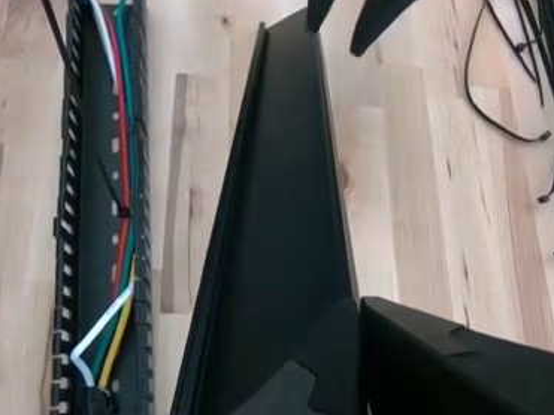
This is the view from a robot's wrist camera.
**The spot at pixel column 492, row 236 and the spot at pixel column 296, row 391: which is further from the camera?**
the spot at pixel column 492, row 236

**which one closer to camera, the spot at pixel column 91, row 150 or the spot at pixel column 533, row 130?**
the spot at pixel column 91, row 150

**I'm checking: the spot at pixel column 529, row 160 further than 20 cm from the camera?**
yes

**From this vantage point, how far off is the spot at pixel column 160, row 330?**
33.3 cm

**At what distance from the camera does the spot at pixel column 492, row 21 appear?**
48.1 cm

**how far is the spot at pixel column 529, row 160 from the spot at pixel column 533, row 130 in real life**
3.4 cm

